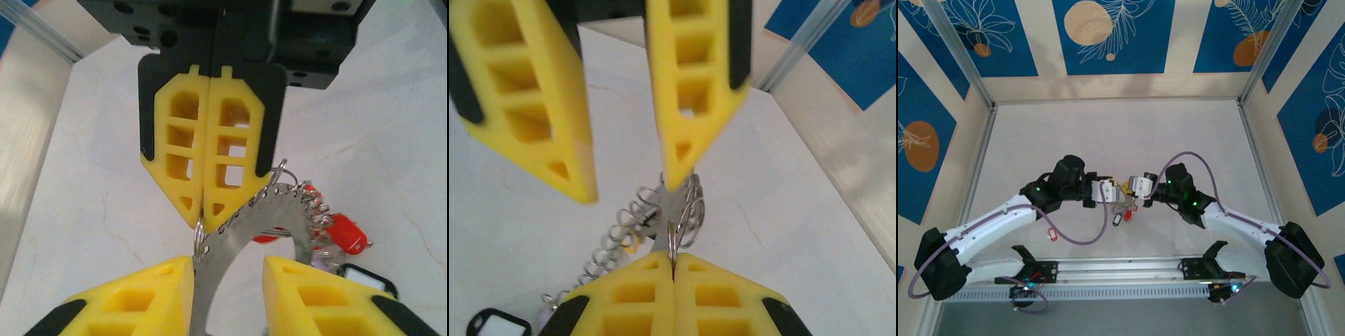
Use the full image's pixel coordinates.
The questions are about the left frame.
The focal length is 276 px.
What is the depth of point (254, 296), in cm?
26.8
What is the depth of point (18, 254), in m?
0.50
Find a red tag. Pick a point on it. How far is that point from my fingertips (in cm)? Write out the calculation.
Where the fingertips would meet: pixel (228, 269), depth ≈ 9.4 cm
Red tag: pixel (345, 234), depth ≈ 21.4 cm
Forward = object depth - fingertip depth = 21.4 - 9.4 = 12.0 cm
Right of the fingertips ≈ 9.4 cm
Down from the fingertips ≈ 1.8 cm
Straight-line distance = √(forward² + right² + down²) = √(12.0² + 9.4² + 1.8²) = 15.3 cm
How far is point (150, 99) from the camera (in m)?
0.10
